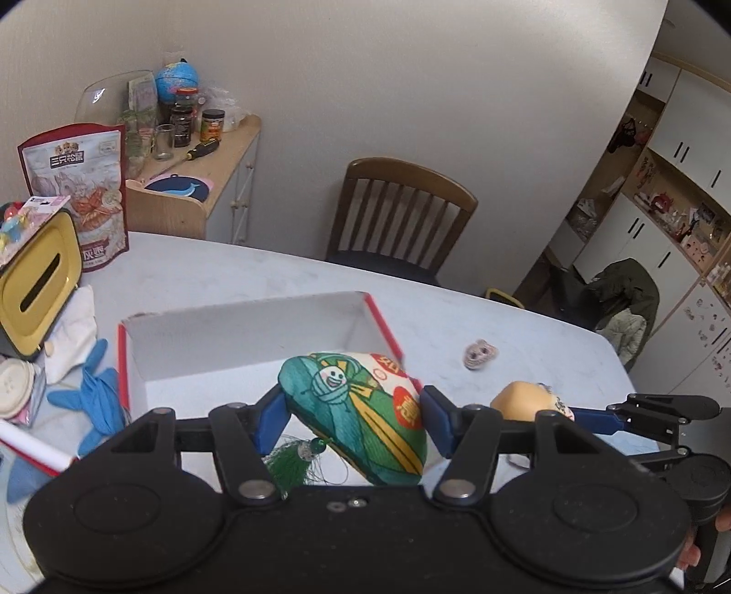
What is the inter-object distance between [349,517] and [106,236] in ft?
1.807

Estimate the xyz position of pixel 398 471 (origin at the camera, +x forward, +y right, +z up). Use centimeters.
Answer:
(13.1, 1.7, -6.6)

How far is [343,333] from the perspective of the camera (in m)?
0.451

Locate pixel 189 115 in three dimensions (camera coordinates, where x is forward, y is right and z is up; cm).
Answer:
(68.7, -43.1, 50.4)

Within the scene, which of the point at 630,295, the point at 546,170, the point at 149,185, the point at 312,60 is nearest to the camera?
the point at 149,185

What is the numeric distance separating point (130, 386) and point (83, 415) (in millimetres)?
132

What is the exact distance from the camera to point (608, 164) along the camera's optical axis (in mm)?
2276

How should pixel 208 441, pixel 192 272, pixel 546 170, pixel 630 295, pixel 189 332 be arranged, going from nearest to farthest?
pixel 208 441 < pixel 189 332 < pixel 192 272 < pixel 546 170 < pixel 630 295

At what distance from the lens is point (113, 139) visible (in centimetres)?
32.4

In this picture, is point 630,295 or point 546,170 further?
point 630,295

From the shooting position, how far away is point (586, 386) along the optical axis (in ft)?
1.932

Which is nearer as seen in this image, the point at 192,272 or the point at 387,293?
the point at 192,272

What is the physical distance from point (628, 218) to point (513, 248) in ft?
5.062

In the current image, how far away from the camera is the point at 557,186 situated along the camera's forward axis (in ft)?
3.888

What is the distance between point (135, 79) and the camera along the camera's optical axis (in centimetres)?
53.5

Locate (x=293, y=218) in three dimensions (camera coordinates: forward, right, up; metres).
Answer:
(1.244, -0.247, 0.357)

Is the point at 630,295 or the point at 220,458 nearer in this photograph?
the point at 220,458

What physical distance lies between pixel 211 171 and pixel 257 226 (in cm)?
58.4

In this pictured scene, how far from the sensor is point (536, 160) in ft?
3.613

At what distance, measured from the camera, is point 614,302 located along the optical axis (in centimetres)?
146.9

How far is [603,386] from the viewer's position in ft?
1.992

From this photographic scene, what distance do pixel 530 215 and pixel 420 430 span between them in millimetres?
1433

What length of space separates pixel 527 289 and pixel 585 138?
3.885ft
